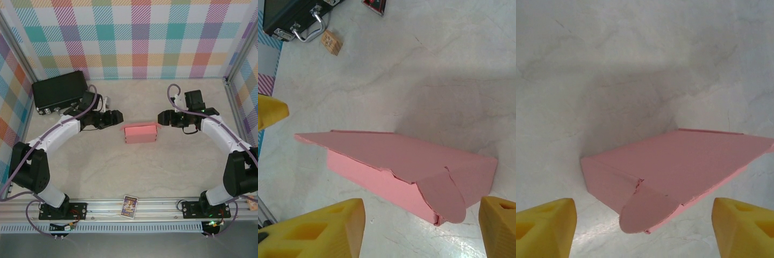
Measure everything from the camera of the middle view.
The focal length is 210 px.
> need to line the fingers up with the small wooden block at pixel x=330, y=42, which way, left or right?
Aligning the TCP with the small wooden block at pixel x=330, y=42 requires a shift to the left.
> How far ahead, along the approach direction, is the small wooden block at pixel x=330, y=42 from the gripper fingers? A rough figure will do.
The approach depth from the fingertips to the small wooden block at pixel x=330, y=42 is about 0.39 m.
